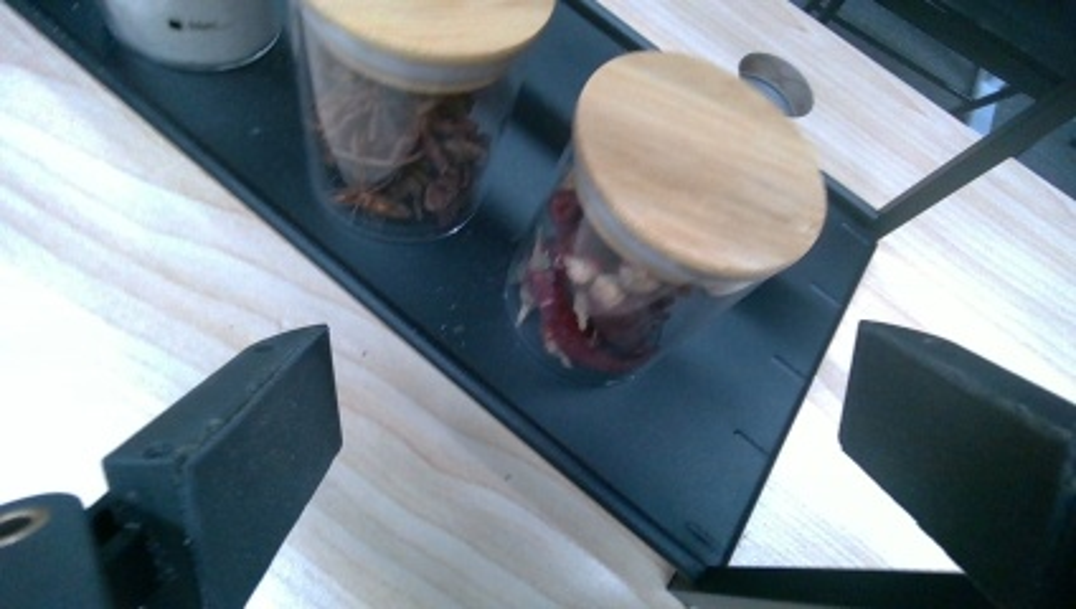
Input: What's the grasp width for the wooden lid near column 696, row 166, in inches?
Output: It measures about 2.5 inches.
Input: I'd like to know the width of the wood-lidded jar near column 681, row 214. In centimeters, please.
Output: 5.4 centimeters
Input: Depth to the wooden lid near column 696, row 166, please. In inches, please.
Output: Depth: 5.2 inches.
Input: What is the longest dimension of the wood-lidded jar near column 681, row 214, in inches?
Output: I'd say 3.8 inches.
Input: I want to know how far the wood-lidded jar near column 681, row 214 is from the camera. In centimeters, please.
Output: Depth: 12.3 centimeters.
